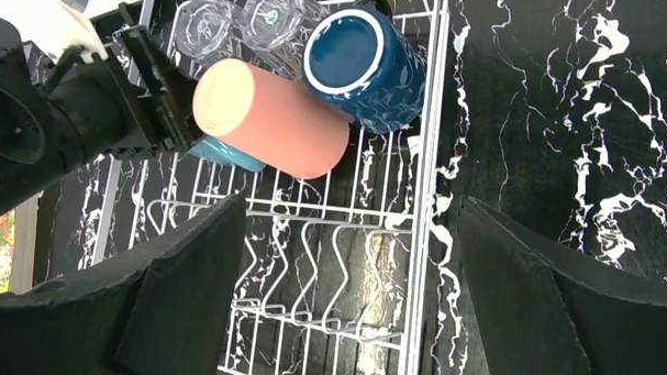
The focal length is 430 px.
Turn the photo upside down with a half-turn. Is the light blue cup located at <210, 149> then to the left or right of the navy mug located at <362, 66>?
right
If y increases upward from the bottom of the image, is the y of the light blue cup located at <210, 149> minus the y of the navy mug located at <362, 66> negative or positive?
negative
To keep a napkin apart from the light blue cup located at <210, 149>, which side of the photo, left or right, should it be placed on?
right
